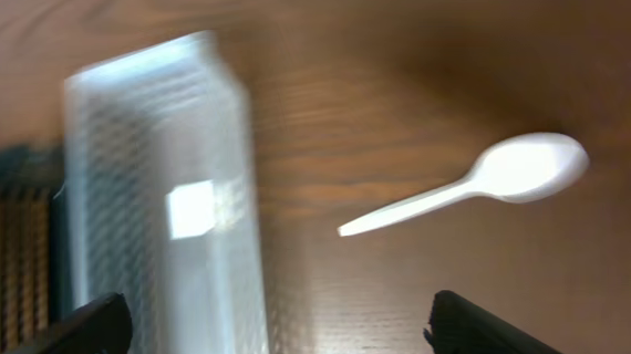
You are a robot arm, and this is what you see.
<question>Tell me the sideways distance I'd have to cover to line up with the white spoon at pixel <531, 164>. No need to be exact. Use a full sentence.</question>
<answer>With respect to the gripper tips, the lateral displacement of the white spoon at pixel <531, 164> is 7 inches to the right.</answer>
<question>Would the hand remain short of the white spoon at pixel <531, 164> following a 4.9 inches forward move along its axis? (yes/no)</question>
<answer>yes</answer>
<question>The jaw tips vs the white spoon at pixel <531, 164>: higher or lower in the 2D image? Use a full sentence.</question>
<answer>In the 2D image, the jaw tips appear lower than the white spoon at pixel <531, 164>.</answer>
